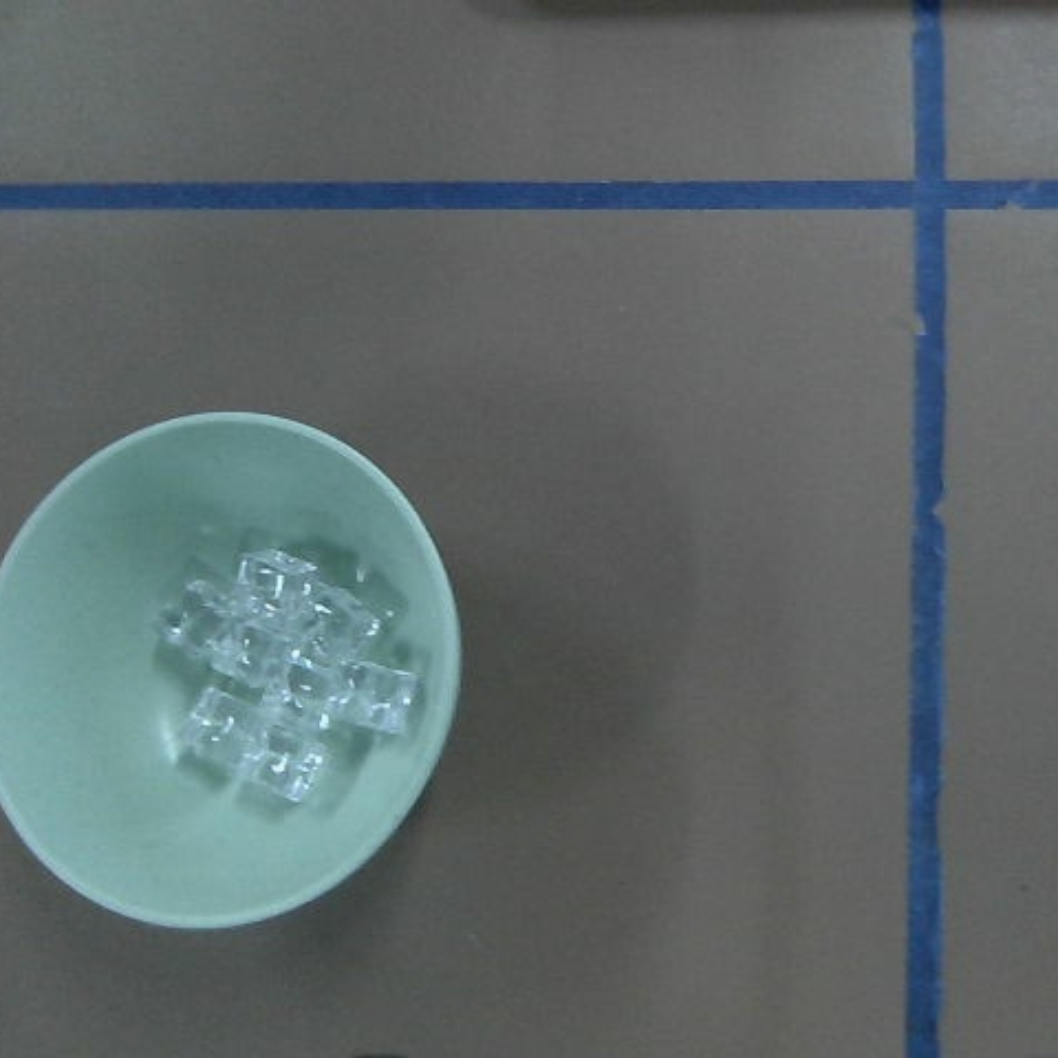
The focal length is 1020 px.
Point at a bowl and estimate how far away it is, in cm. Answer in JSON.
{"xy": [82, 699], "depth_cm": 30.0}
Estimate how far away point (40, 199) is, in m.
0.368
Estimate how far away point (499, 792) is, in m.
0.312
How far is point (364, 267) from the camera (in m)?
0.348
